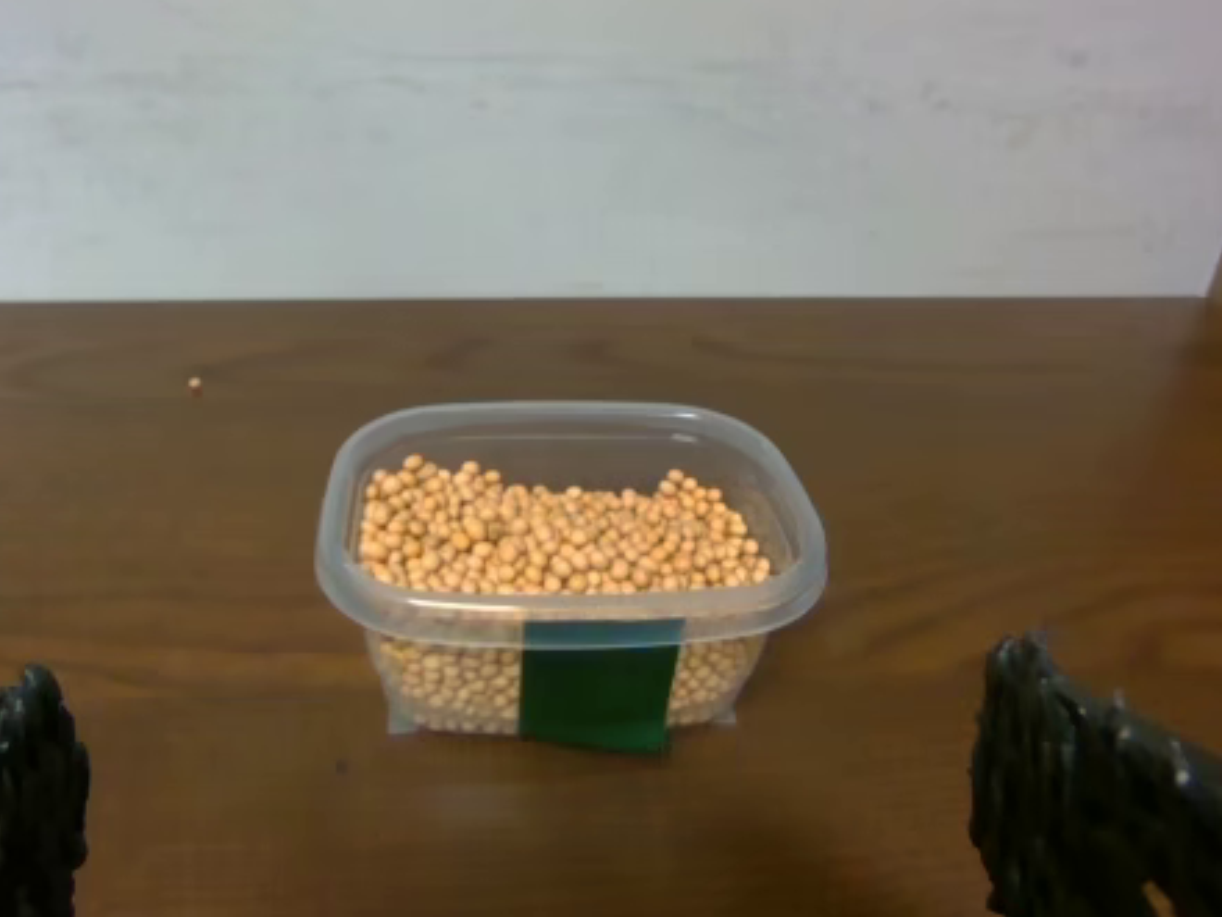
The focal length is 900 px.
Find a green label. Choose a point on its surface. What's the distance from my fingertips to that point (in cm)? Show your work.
Where the fingertips would meet: at (503, 768), depth ≈ 9.5 cm
Green label: at (590, 690), depth ≈ 27.7 cm
Ahead = object depth − fingertip depth = 27.7 − 9.5 = 18.2 cm
Right of the fingertips ≈ 2.6 cm
Down from the fingertips ≈ 4.3 cm
Total distance = √(ahead² + right² + down²) = √(18.2² + 2.6² + 4.3²) = 18.9 cm
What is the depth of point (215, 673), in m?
0.327
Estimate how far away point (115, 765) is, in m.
0.292
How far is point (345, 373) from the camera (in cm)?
52.7
